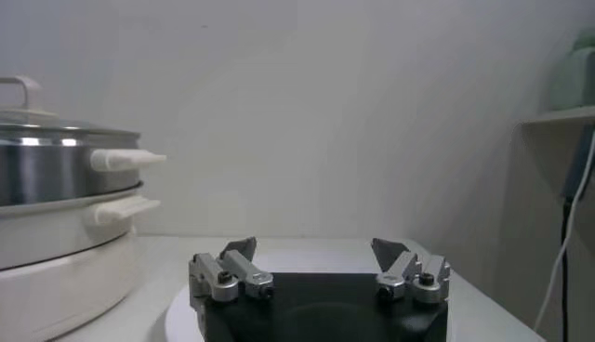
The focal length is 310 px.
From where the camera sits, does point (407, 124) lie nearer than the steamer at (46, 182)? No.
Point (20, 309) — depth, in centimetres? 28.1 centimetres.
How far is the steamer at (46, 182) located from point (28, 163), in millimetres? 23 millimetres.
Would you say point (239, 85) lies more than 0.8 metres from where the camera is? No.
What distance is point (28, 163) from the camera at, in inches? 10.9 inches.
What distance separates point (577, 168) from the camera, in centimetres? 50.1 centimetres.
